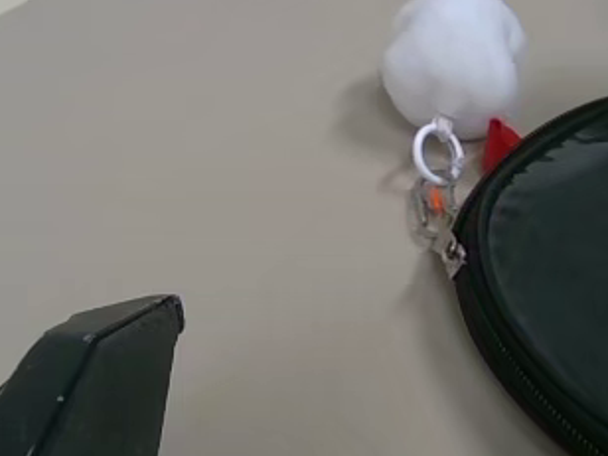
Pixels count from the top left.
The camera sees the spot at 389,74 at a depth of 28cm.
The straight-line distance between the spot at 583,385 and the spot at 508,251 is 5cm.
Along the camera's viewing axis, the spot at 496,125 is 26cm out.
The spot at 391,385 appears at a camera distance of 20cm.
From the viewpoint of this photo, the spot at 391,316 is 22cm away.
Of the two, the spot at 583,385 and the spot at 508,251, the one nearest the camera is the spot at 583,385.
